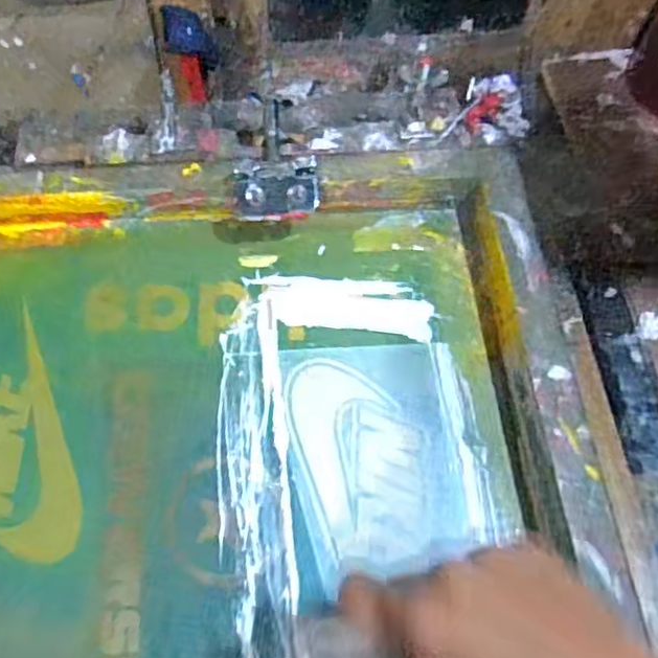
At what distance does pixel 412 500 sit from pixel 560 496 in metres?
0.087

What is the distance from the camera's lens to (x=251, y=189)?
1.608ft

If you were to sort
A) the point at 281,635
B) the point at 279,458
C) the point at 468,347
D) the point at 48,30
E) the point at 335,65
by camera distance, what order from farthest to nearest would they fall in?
the point at 335,65
the point at 48,30
the point at 468,347
the point at 279,458
the point at 281,635

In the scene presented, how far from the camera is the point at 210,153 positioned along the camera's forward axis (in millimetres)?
515

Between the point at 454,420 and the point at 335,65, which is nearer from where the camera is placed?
the point at 454,420

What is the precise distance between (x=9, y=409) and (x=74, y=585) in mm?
128

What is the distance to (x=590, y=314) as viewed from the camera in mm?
536

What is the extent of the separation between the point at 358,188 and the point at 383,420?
176mm

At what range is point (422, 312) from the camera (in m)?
0.519

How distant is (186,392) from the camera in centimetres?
47.8

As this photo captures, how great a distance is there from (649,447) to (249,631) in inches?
11.24

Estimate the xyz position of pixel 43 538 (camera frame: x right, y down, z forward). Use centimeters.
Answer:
(-18.8, 13.6, 42.9)

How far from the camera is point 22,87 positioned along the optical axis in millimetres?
636

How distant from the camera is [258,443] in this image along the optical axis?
1.525ft

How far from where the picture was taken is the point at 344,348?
501 millimetres

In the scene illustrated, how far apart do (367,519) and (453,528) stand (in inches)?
2.08

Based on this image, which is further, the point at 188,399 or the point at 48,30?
the point at 48,30

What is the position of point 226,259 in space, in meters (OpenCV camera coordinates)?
(-0.084, -0.056, 0.525)

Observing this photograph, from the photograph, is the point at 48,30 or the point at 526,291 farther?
the point at 48,30

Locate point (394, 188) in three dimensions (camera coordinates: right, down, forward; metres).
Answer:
(0.048, -0.111, 0.526)

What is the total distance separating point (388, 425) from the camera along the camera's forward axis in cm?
48.0

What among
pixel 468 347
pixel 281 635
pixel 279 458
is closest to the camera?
pixel 281 635

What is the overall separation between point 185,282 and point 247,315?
0.057 metres
